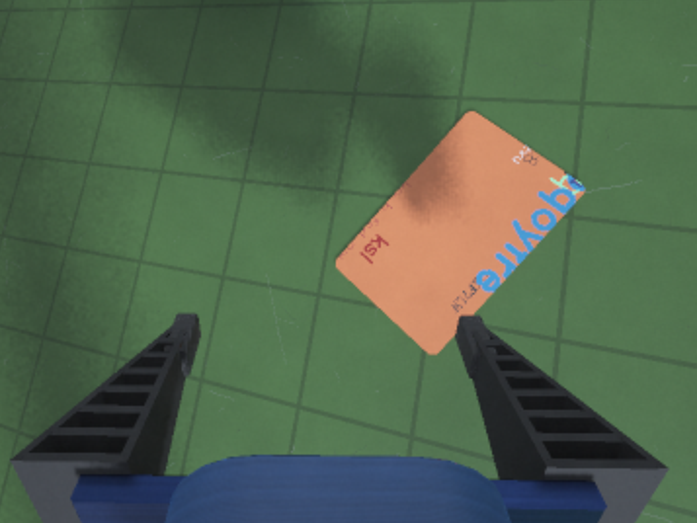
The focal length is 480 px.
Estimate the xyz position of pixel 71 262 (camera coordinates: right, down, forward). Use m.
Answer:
(-0.141, 0.001, 0.233)

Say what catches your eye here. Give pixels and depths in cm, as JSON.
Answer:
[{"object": "card", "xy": [457, 229], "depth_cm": 19.5}]

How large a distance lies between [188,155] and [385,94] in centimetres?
9.9

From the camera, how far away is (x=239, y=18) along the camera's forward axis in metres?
0.229

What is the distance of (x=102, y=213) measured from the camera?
23.3 cm

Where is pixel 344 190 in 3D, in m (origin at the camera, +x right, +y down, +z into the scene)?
(-0.002, -0.031, 0.207)

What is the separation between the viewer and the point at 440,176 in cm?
19.8

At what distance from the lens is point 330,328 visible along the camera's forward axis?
0.661ft

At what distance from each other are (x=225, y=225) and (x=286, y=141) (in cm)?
4.8

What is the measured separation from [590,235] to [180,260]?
0.560ft

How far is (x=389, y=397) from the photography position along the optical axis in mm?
194

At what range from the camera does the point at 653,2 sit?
190mm

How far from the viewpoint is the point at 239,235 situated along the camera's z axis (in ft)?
0.706

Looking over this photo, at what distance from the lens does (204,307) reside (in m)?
0.215
